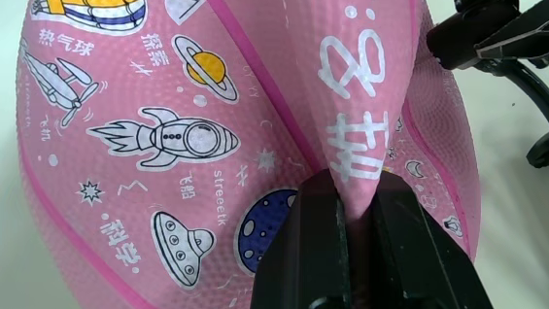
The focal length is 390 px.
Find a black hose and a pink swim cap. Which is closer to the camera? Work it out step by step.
Black hose: at (510, 69), depth ≈ 14.3 cm
Pink swim cap: at (215, 56), depth ≈ 9.8 cm
Depths: 9.8 < 14.3
Answer: pink swim cap
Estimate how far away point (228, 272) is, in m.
0.088
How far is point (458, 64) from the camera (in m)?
0.143
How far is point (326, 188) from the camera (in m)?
0.072
